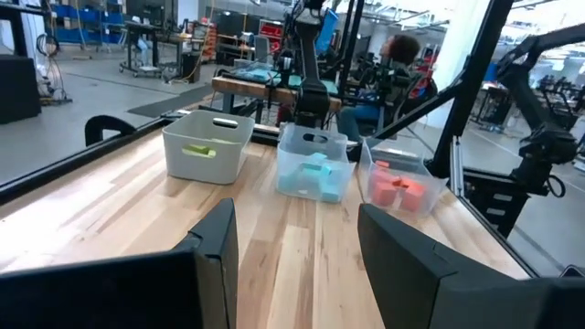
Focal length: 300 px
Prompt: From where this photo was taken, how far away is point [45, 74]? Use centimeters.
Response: About 351.6cm

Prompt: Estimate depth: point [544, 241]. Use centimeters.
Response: About 224.5cm

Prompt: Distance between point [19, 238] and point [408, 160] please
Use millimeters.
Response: About 696mm

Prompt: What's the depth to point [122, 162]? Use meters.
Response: About 0.541m

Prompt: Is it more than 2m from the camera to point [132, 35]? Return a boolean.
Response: True

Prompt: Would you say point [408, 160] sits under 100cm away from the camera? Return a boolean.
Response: True

